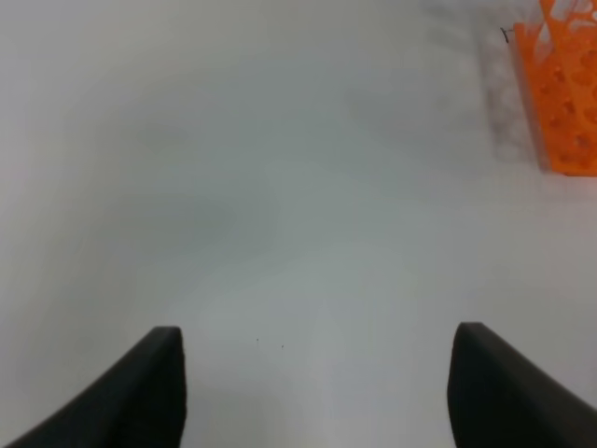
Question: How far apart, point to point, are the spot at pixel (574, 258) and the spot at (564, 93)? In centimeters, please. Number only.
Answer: 13.3

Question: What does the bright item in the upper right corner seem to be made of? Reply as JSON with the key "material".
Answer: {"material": "plastic"}

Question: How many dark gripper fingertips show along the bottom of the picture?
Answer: Two

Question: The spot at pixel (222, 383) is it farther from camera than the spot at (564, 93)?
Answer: No

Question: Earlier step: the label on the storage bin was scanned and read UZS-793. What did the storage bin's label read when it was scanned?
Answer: UZS-793

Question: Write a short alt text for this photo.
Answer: A robot gripper's view of a mostly bare, pale grey surface, with part of an orange object with holes at the upper right.

